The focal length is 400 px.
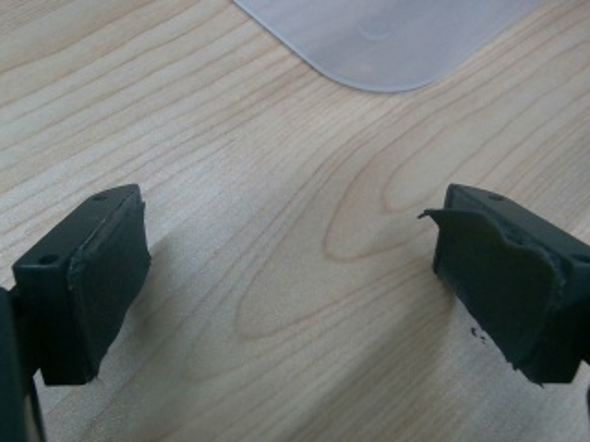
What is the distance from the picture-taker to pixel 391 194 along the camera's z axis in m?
0.117

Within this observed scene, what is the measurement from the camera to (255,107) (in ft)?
0.411

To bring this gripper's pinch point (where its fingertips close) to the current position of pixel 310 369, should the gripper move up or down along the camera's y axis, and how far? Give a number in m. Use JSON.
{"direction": "down", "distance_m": 0.029}

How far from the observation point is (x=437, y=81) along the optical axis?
0.447ft

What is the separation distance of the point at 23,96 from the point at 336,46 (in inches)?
4.11

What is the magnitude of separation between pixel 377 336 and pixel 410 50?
0.320 feet

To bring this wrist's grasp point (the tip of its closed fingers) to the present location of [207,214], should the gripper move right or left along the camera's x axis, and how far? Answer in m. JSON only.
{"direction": "left", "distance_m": 0.026}

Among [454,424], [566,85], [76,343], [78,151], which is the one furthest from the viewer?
[566,85]

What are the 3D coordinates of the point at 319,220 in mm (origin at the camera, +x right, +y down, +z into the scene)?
(7, 0, 112)

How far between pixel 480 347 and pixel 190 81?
113mm

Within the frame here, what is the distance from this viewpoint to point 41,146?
0.372 ft

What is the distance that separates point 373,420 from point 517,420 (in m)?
0.033

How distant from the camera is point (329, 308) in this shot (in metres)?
0.102

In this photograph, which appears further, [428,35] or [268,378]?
[428,35]

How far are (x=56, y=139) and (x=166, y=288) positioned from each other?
6.0 cm

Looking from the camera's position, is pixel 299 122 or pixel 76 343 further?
pixel 299 122

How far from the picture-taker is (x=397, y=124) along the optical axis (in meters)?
0.128

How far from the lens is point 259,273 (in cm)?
10.4

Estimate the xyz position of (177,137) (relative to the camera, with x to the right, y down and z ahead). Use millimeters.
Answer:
(-36, -25, 118)

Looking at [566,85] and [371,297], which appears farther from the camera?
[566,85]

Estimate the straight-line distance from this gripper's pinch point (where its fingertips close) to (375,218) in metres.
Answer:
0.022

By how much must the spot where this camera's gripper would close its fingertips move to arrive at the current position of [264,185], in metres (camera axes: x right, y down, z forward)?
(-0.010, -0.017, 0.001)

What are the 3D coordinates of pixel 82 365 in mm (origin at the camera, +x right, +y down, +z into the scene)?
(-36, 25, 65)

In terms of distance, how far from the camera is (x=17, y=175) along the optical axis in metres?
0.109

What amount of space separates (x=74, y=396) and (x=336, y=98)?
11.1cm

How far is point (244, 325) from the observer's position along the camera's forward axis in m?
0.098

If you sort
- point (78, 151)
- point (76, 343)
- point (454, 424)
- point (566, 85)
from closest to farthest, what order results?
point (76, 343) → point (454, 424) → point (78, 151) → point (566, 85)
